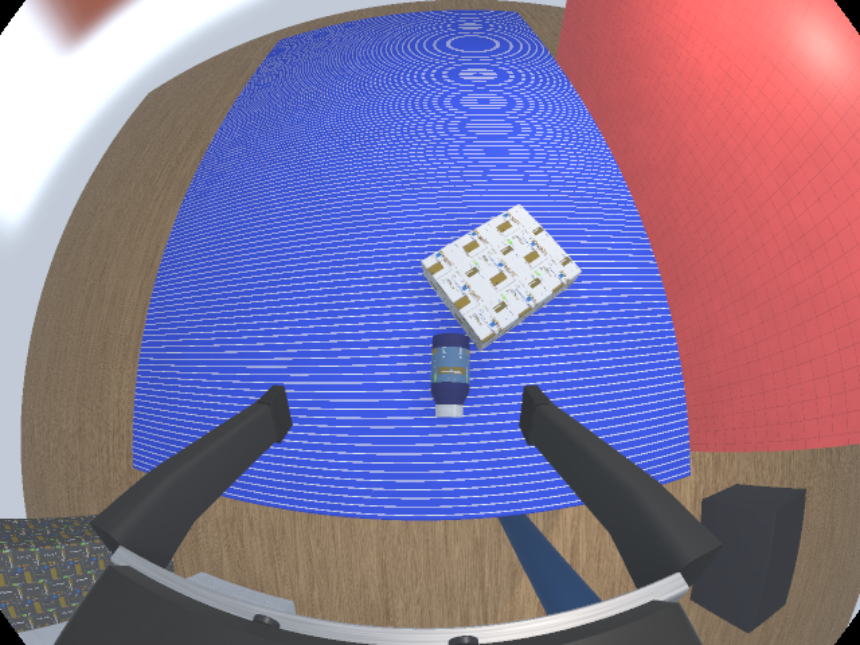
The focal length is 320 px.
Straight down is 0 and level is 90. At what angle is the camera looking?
18 degrees
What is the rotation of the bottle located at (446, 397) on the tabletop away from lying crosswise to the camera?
88 degrees
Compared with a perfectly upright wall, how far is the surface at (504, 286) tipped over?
90 degrees
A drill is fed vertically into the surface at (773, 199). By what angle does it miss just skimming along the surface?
0 degrees
